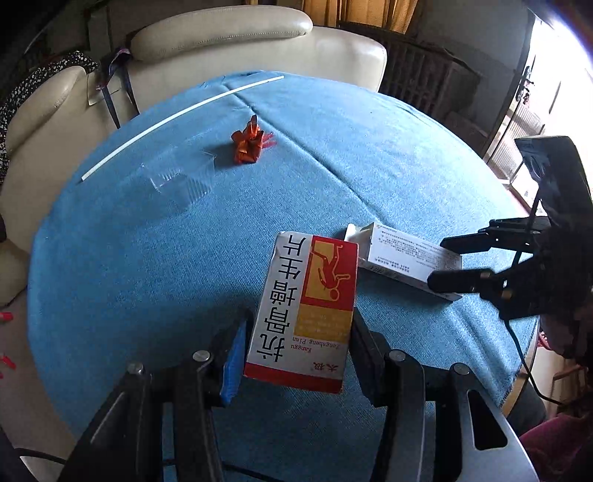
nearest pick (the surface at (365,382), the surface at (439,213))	the surface at (365,382)
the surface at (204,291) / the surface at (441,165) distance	0.389 m
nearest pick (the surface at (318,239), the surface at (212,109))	the surface at (318,239)
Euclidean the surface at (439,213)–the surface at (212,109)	0.425 m
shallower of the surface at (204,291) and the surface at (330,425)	the surface at (330,425)
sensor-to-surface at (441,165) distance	0.304 m
